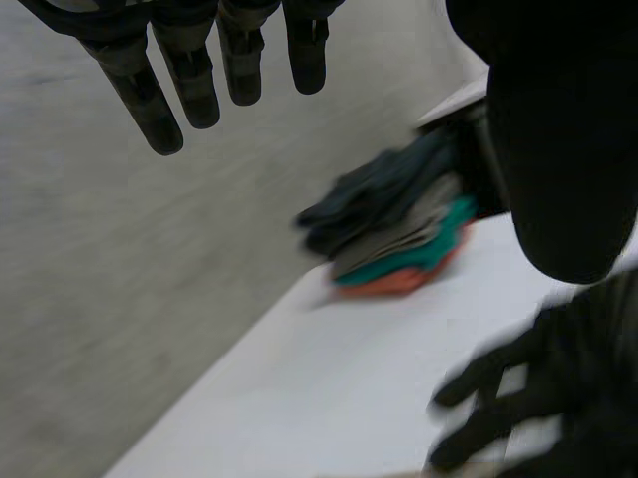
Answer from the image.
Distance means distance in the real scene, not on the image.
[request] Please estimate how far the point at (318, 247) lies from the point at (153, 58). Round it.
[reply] around 53cm
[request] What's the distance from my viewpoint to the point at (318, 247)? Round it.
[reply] around 64cm
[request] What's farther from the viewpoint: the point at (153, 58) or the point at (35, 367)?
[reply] the point at (153, 58)
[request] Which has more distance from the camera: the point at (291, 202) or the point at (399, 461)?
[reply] the point at (291, 202)
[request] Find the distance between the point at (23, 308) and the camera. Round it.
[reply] around 54cm
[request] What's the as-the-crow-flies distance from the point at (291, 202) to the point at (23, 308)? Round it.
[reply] around 61cm
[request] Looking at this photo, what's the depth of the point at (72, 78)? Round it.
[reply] around 66cm
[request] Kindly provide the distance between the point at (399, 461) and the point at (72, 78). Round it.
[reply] around 75cm
